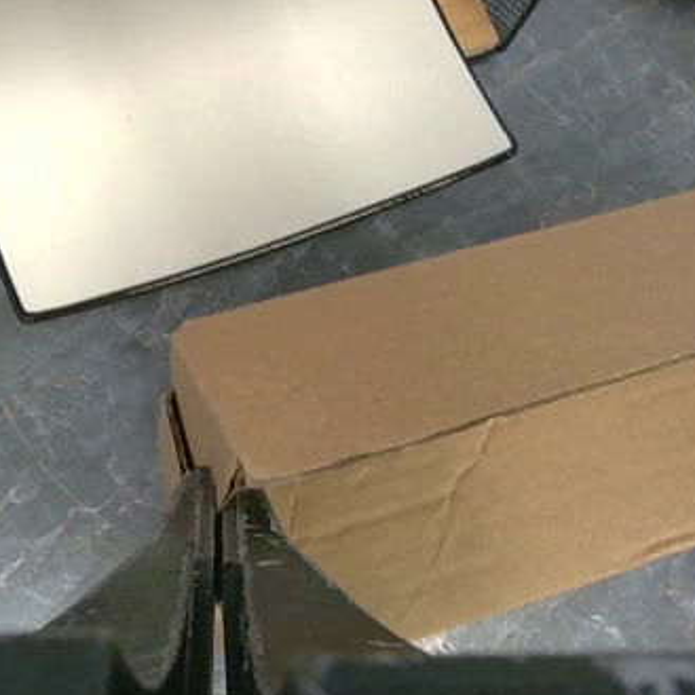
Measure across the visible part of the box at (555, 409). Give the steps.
Real size: about 7.1 cm
Edge pixels: (511, 240), (599, 577)
Apparent size = sqrt((599 - 511)^2 + (577 - 240)^2) = 348 px
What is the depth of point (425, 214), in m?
0.374
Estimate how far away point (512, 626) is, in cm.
34.4
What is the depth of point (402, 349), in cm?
15.0
